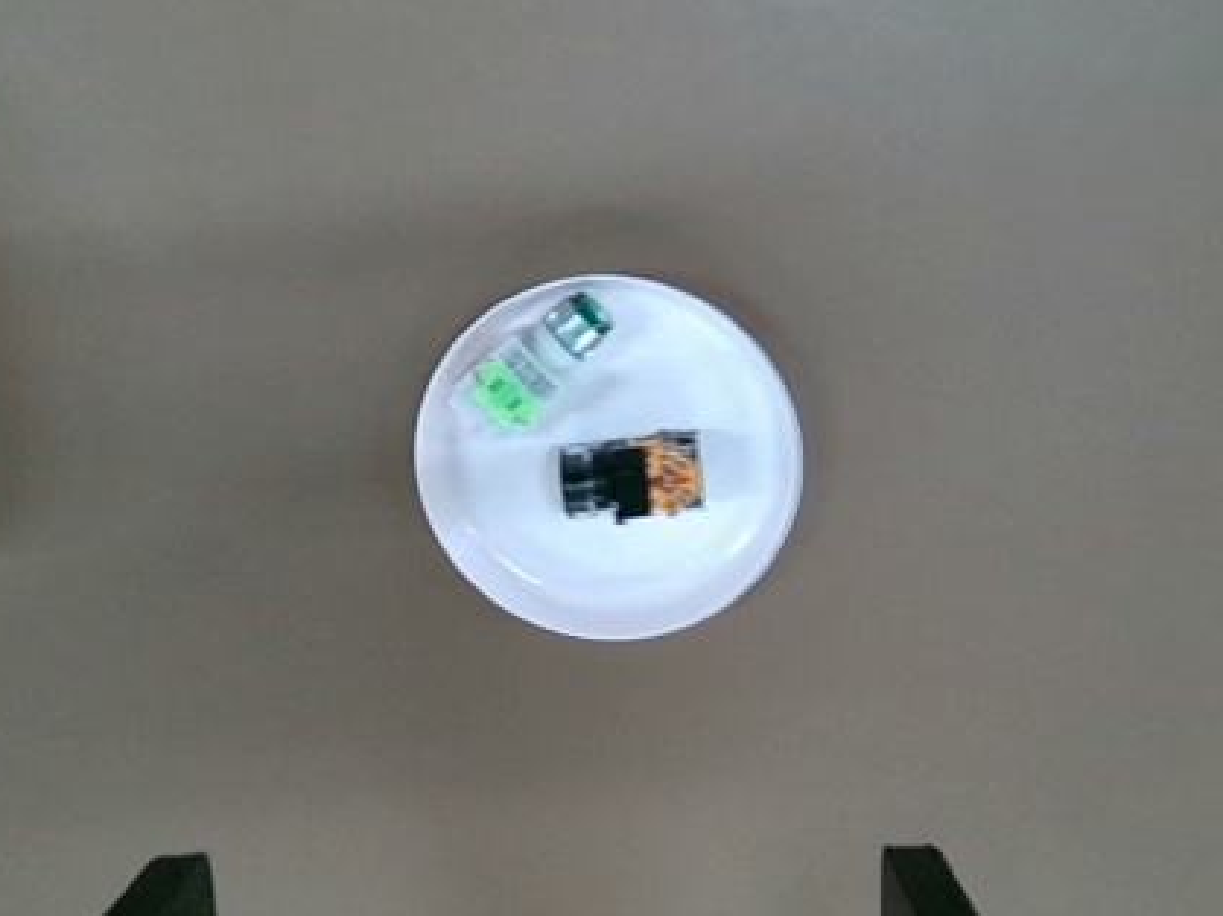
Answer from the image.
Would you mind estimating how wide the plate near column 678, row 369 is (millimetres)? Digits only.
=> 186
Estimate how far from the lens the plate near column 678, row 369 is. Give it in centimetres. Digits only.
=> 54.0
